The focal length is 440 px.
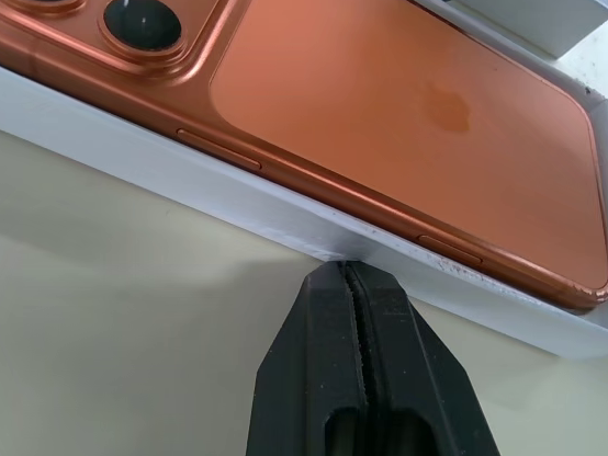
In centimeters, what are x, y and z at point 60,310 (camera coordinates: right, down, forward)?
(-4.7, 1.6, 8.3)

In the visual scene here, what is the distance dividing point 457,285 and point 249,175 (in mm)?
51

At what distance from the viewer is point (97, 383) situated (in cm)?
8.0

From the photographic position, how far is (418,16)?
4.99 inches

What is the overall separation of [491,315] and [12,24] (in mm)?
115

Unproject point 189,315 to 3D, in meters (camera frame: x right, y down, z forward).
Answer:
(-0.024, 0.018, 0.091)

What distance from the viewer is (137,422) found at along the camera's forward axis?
7.9 cm

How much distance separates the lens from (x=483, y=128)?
0.377ft

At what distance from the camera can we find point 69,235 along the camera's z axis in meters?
0.089

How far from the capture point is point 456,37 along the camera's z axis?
12.9 centimetres

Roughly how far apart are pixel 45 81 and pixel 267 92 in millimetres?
41

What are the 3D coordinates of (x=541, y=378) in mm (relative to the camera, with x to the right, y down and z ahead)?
(66, 42, 118)

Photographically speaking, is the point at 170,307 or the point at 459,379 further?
the point at 170,307

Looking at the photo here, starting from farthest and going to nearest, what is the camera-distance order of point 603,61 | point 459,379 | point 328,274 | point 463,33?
1. point 603,61
2. point 463,33
3. point 328,274
4. point 459,379

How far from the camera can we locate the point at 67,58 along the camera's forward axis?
0.076 meters

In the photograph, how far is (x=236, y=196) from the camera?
8.8cm

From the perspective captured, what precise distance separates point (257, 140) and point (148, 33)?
0.092 ft

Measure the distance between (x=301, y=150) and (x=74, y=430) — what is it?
66mm

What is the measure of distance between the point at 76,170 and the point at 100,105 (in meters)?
0.019

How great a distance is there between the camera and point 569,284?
9.8cm

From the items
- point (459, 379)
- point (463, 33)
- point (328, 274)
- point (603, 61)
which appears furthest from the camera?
point (603, 61)

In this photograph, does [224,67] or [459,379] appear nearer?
[459,379]

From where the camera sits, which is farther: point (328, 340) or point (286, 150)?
point (286, 150)
